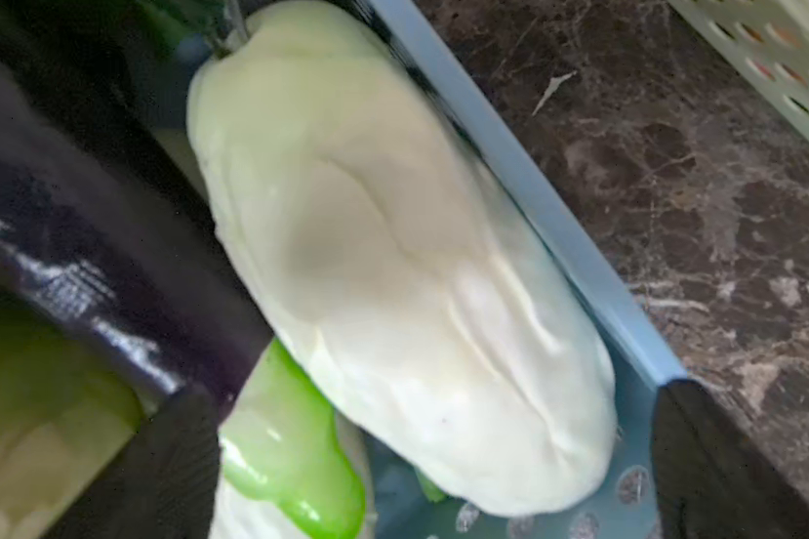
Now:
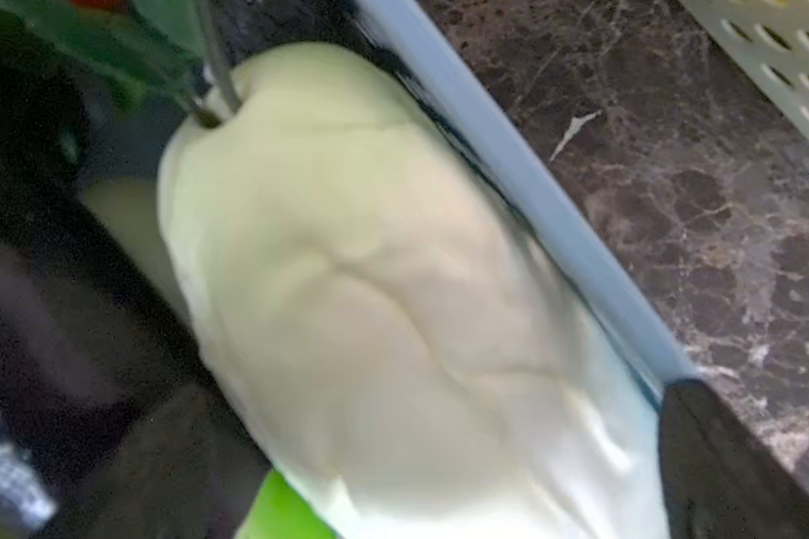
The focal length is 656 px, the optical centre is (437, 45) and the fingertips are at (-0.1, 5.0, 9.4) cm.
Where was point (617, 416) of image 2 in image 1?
[548, 307]
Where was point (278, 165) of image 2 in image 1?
[273, 78]
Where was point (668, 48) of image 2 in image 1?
[634, 16]
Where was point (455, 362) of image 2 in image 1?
[408, 235]
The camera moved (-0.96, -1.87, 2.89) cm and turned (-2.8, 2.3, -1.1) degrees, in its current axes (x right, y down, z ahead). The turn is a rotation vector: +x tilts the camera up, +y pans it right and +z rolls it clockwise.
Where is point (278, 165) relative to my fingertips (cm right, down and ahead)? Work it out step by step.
Match in image 1: (273, 78)
Lens distortion: small
Corrected for the turn = (273, 78) rotated by (2.8, -2.3, 1.1) degrees = (245, 43)
Parallax in y = 43 − 165 = -122 px
Pixels from centre = 43 − 45 = -2 px
Depth = (focal length × move down − pixels from centre × move ahead) / parallax = (656 × (-1.87) − (-2) × 2.89) / (-122) = (-1226.72 − (-5.78)) / (-122) = -1220.94 / (-122) = 10.0 cm
Right of the camera = (x − centre x) × depth / focal length = (278 − 437) × 10.0 / 656 = -2.4 cm
Down from the camera = (y − centre y) × depth / focal length = (165 − 45) × 10.0 / 656 = 1.8 cm
From the fingertips = (right, down, depth) − fingertips = (-2.4, 1.8, 10.0) − (-0.1, 5.0, 9.4) = (-2.3, -3.2, 0.6) cm
Is that point where the fingertips would close? no
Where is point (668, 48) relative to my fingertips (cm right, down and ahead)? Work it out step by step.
Match in image 1: (634, 16)
Lens distortion: small
Corrected for the turn = (634, 16) rotated by (2.8, -2.3, 1.1) degrees = (607, -12)
Parallax in x = 607 − 668 = -61 px
Pixels from centre = 607 − 437 = 170 px
Depth = (focal length × move right − pixels from centre × move ahead) / parallax = (656 × (-0.96) − 170 × 2.89) / (-61) = (-629.76 − 491.3) / (-61) = -1121.06 / (-61) = 18.4 cm
Right of the camera = (x − centre x) × depth / focal length = (668 − 437) × 18.4 / 656 = 6.5 cm
Down from the camera = (y − centre y) × depth / focal length = (48 − 45) × 18.4 / 656 = 0.1 cm
From the fingertips = (right, down, depth) − fingertips = (6.5, 0.1, 18.4) − (-0.1, 5.0, 9.4) = (6.6, -4.9, 9.0) cm
Is that point where the fingertips would close? no
